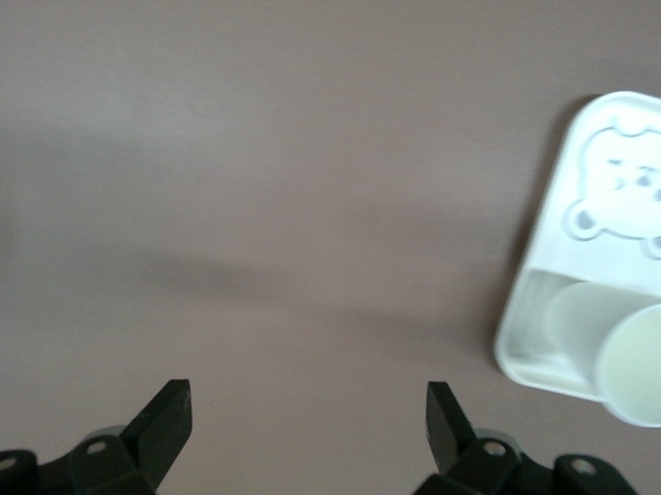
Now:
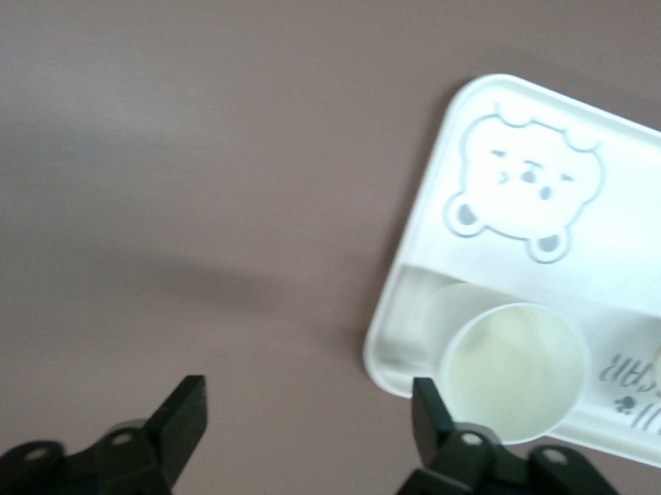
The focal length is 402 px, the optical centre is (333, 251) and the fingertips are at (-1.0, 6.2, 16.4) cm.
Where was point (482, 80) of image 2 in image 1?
[604, 98]
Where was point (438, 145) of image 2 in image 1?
[559, 160]
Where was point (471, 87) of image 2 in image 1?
[592, 105]
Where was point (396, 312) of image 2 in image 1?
[523, 310]
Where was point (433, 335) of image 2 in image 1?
[564, 331]
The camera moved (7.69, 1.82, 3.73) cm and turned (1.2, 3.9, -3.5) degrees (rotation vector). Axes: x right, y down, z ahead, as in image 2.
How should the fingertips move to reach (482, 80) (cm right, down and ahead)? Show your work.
In image 1: (604, 98)
Lens distortion: small
With the camera's turn undone = (604, 98) rotated by (-1.2, -3.9, 3.5) degrees = (572, 129)
Shift in x = 572 - 482 = 90 px
Pixels from centre = 572 - 333 = 239 px
Depth = (focal length · move right - pixels from centre · move ahead) / shift = (402 · 7.69 - 239 · 3.73) / 90 = (3091.38 - 891.47) / 90 = 2199.91 / 90 = 24.4 cm
Right of the camera = (x - centre x) · depth / focal length = (482 - 333) · 24.4 / 402 = 9.0 cm
Down from the camera = (y - centre y) · depth / focal length = (80 - 251) · 24.4 / 402 = -10.4 cm
From the fingertips = (right, down, depth) - fingertips = (9.0, -10.4, 24.4) - (-1.0, 6.2, 16.4) = (10.0, -16.6, 8.0) cm
If I closed now, would that point be between the fingertips? no
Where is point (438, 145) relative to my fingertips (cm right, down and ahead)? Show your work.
In image 1: (559, 160)
Lens distortion: small
With the camera's turn undone = (559, 160) rotated by (-1.2, -3.9, 3.5) degrees = (528, 184)
Shift in x = 528 - 438 = 90 px
Pixels from centre = 528 - 333 = 195 px
Depth = (focal length · move right - pixels from centre · move ahead) / shift = (402 · 7.69 - 195 · 3.73) / 90 = (3091.38 - 727.35) / 90 = 2364.03 / 90 = 26.3 cm
Right of the camera = (x - centre x) · depth / focal length = (438 - 333) · 26.3 / 402 = 6.9 cm
Down from the camera = (y - centre y) · depth / focal length = (145 - 251) · 26.3 / 402 = -6.9 cm
From the fingertips = (right, down, depth) - fingertips = (6.9, -6.9, 26.3) - (-1.0, 6.2, 16.4) = (7.9, -13.1, 9.9) cm
If I closed now, would that point be between the fingertips? no
